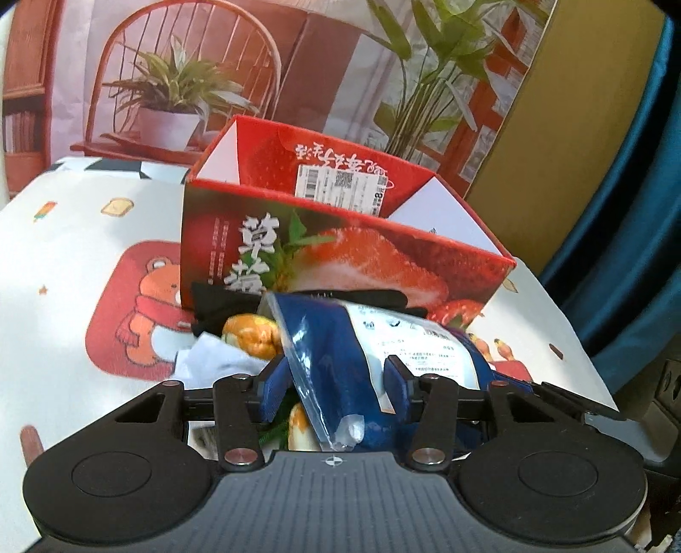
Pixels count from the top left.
1. Checking: how far is the spot at column 399, row 354 from my camera right now? Roughly is fine.
Approx. 17 centimetres
2. Which has the larger distance to the camera, the spot at column 576, row 280 or the spot at column 410, row 198?
The spot at column 576, row 280
3. I need the actual distance from the spot at column 126, row 198 to the spot at column 490, row 119, not the on-screen one. Roughly is fine.
Approx. 75 centimetres
4. Compare the depth of the spot at column 490, row 119 and the spot at column 309, row 246. Which is farther?
The spot at column 490, row 119
5. At what distance from the camera does the spot at column 95, row 275 appear? Roughly is fine.
Approx. 26 centimetres
6. how far is it the spot at column 95, row 275 to the spot at column 399, row 354
Roughly is fine.
Approx. 30 centimetres
7. What's the straight distance from the spot at column 410, row 198 over to the spot at column 309, row 246? Roughly is fine.
Approx. 28 centimetres
